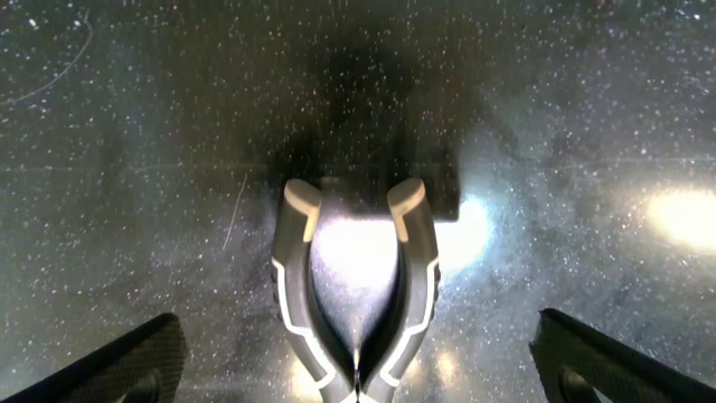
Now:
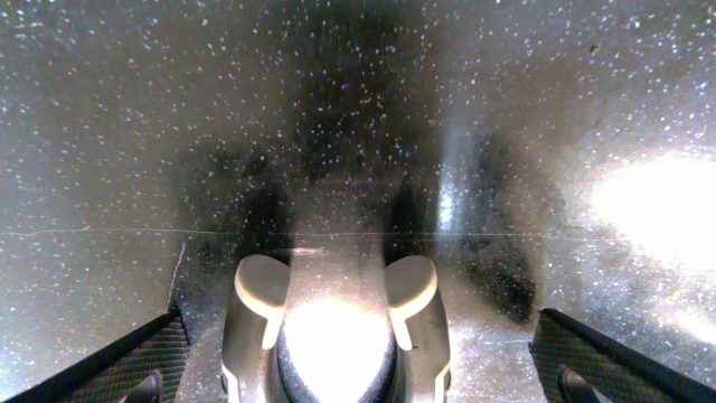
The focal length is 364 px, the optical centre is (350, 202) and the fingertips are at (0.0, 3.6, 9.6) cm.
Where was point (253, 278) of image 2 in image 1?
[296, 188]
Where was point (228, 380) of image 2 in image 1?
[278, 269]
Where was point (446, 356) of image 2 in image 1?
[435, 252]
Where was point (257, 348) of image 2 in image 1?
[300, 241]
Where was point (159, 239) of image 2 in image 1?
[229, 171]
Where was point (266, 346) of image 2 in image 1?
[306, 239]
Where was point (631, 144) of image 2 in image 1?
[559, 94]
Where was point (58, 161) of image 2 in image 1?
[167, 115]
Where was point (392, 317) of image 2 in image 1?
[393, 214]
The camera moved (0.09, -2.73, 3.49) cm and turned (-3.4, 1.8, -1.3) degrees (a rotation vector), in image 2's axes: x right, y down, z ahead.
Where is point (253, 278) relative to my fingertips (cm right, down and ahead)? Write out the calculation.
In image 1: (296, 188)
Lens distortion: small
Corrected for the turn = (296, 188) rotated by (3.4, -1.8, 1.3) degrees = (285, 165)
Parallax in y = 165 − 278 = -113 px
Pixels from centre = 165 − 202 = -37 px
Depth = (focal length × move down − pixels from centre × move ahead) / parallax = (364 × (-2.73) − (-37) × 3.49) / (-113) = (-993.72 − (-129.13)) / (-113) = -864.59 / (-113) = 7.7 cm
Right of the camera = (x − centre x) × depth / focal length = (253 − 350) × 7.7 / 364 = -2.1 cm
Down from the camera = (y − centre y) × depth / focal length = (278 − 202) × 7.7 / 364 = 1.6 cm
Offset = (right, down, depth) − fingertips = (-2.1, 1.6, 7.7) − (0.0, 3.6, 9.6) = (-2.1, -2.0, -1.9) cm
Between the fingers? no
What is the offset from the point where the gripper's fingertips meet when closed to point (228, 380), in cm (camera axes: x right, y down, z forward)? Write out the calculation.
In image 1: (278, 269)
Lens distortion: small
Corrected for the turn = (278, 269) rotated by (3.4, -1.8, 1.3) degrees = (265, 245)
Parallax in y = 245 − 380 = -135 px
Pixels from centre = 245 − 202 = 43 px
Depth = (focal length × move down − pixels from centre × move ahead) / parallax = (364 × (-2.73) − 43 × 3.49) / (-135) = (-993.72 − 150.07) / (-135) = -1143.79 / (-135) = 8.5 cm
Right of the camera = (x − centre x) × depth / focal length = (228 − 350) × 8.5 / 364 = -2.8 cm
Down from the camera = (y − centre y) × depth / focal length = (380 − 202) × 8.5 / 364 = 4.2 cm
Offset = (right, down, depth) − fingertips = (-2.8, 4.2, 8.5) − (0.0, 3.6, 9.6) = (-2.8, 0.6, -1.1) cm
Between the fingers? maybe
